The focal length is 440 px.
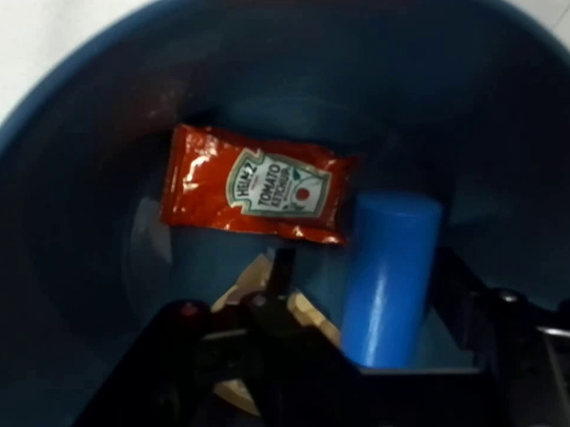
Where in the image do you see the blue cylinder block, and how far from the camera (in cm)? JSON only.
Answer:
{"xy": [387, 279], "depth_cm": 14.9}

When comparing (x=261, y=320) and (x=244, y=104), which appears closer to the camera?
(x=261, y=320)

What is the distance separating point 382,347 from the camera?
0.154 metres

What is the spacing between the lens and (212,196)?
0.468 ft

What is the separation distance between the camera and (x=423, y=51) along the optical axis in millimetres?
111

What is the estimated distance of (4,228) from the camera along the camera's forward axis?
91 millimetres

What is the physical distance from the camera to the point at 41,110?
0.252ft

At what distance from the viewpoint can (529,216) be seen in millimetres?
140

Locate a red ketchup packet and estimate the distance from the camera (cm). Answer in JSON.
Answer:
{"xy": [259, 184], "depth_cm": 14.3}

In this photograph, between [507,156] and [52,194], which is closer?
[52,194]

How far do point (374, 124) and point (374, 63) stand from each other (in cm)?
3.3

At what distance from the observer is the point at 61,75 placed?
73 mm

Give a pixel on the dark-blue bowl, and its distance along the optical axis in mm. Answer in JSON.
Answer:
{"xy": [31, 112], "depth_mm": 75}

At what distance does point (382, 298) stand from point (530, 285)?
0.050 metres

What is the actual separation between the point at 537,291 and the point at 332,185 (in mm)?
77

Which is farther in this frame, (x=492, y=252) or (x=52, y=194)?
(x=492, y=252)

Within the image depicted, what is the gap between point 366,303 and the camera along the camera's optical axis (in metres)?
0.153

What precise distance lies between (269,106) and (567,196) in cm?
9.3

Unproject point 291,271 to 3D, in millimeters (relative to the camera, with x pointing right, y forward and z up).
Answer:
(3, 166, -22)

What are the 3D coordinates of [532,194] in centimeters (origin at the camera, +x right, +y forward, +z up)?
(7.7, 13.5, 0.6)
